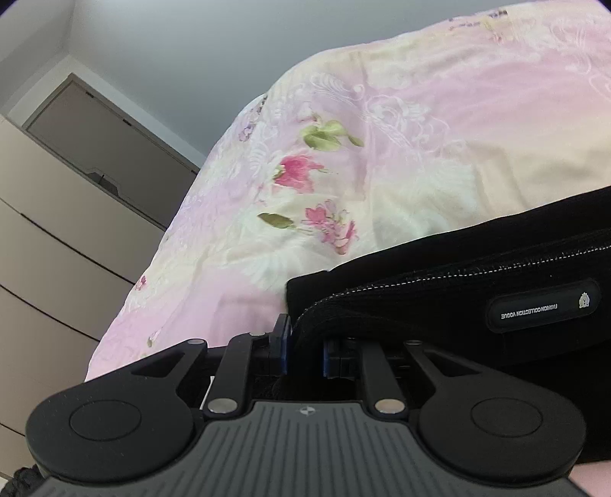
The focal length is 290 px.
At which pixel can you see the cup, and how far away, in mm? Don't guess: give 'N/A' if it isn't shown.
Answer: N/A
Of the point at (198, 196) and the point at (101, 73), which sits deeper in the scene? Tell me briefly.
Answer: Looks like the point at (101, 73).
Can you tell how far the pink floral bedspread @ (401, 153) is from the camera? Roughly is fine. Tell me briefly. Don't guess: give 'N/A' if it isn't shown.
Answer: 303 mm from the camera.
